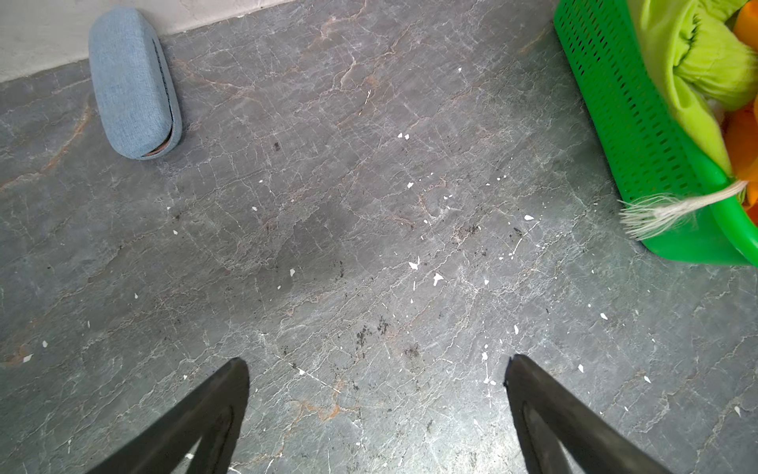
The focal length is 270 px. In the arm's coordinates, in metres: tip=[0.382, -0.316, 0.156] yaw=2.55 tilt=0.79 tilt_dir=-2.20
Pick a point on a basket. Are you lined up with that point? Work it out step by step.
Basket: at (623, 103)
Spot straight below the gripper: (371, 345)
Error right in the image ≈ 0.234 m
Error up in the image ≈ 0.195 m
Image right, in the arm's axes = (cos(yaw), sin(yaw)) = (cos(2.55), sin(2.55)) = (-0.830, 0.558)
Image up, in the arm's axes = (-sin(yaw), cos(yaw)) = (-0.558, -0.830)
Move = error right × image right + error up × image up = 0.234 × (-0.830, 0.558) + 0.195 × (-0.558, -0.830) = (-0.303, -0.031) m
Goal = tip + move = (0.382, -0.316) + (-0.303, -0.031) = (0.079, -0.347) m
Length of the move = √((-0.303)² + (-0.031)²) = 0.305 m
Lined up (within 0.02 m)? 0.305 ≥ 0.02, so no
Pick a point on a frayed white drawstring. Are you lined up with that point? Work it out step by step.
Frayed white drawstring: at (676, 207)
Spot straight below the gripper: (371, 345)
Error right in the image ≈ 0.230 m
Error up in the image ≈ 0.091 m
Image right, in the arm's axes = (cos(yaw), sin(yaw)) = (cos(2.55), sin(2.55)) = (-0.830, 0.558)
Image up, in the arm's axes = (-sin(yaw), cos(yaw)) = (-0.558, -0.830)
Move = error right × image right + error up × image up = 0.230 × (-0.830, 0.558) + 0.091 × (-0.558, -0.830) = (-0.242, 0.053) m
Goal = tip + move = (0.382, -0.316) + (-0.242, 0.053) = (0.140, -0.263) m
Length of the move = √((-0.242)² + 0.053²) = 0.248 m
Lined up (within 0.02 m)? 0.248 ≥ 0.02, so no
